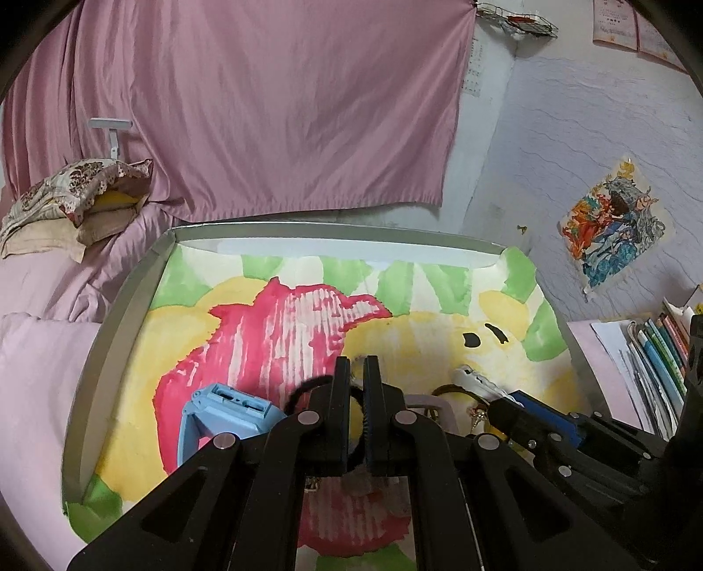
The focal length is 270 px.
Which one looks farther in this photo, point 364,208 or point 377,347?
point 364,208

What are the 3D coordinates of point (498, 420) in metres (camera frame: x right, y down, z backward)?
(0.084, 0.072, -0.128)

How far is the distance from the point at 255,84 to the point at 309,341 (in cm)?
98.5

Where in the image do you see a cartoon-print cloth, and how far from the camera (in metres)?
(308,308), 0.201 metres

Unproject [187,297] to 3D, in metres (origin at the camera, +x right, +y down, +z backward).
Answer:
(-0.135, 0.001, -0.190)

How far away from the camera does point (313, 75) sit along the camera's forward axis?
70.4 centimetres

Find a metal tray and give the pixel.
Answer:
(119, 316)

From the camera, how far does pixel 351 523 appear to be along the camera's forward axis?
9.8 cm

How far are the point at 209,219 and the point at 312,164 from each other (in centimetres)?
49.7

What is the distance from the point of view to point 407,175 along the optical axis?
102.5cm

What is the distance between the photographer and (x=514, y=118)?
77.8 cm

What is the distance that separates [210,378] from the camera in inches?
5.81

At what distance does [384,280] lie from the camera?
237 mm

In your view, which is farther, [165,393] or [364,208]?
[364,208]

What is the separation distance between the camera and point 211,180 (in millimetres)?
910

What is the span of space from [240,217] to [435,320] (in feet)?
3.487

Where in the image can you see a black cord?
[308, 387]

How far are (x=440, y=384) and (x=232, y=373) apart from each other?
0.447 ft

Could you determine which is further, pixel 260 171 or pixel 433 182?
pixel 433 182

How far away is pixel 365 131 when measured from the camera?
0.889m
